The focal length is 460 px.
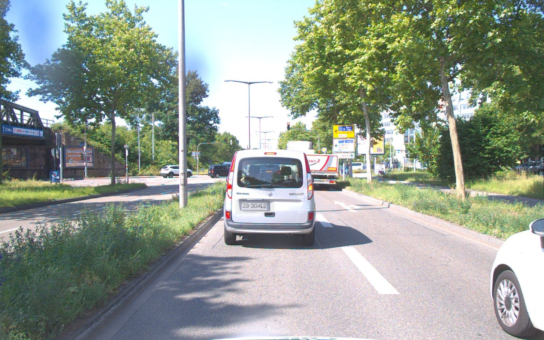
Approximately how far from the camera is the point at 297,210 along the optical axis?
808 centimetres

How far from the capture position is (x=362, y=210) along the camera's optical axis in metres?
16.2

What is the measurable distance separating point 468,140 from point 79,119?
27537 mm

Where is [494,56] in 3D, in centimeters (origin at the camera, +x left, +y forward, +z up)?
(-632, 1326, 306)

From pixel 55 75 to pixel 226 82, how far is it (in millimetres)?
20863

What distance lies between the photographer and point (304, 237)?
27.2 feet

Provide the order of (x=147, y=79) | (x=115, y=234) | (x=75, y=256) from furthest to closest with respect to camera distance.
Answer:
(x=147, y=79) → (x=115, y=234) → (x=75, y=256)

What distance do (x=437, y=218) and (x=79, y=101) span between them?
1197 inches

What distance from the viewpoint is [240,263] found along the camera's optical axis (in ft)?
23.7

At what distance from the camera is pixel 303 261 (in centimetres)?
746

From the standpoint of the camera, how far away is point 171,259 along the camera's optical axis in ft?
23.2

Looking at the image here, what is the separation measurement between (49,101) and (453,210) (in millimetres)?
27288

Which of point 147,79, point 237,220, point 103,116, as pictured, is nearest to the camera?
point 237,220

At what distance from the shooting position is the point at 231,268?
7743 mm

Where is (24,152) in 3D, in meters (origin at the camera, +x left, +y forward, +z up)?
(33.09, 60.03, 1.92)

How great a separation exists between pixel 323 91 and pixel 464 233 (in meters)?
22.8

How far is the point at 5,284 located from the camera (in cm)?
410

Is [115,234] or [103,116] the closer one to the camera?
[115,234]

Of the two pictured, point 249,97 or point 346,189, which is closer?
point 346,189

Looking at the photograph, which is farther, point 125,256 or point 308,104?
point 308,104

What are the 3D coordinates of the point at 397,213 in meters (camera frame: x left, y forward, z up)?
(-4.08, 15.43, -1.48)

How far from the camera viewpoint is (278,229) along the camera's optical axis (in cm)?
797

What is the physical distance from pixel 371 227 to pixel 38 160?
60.3 m
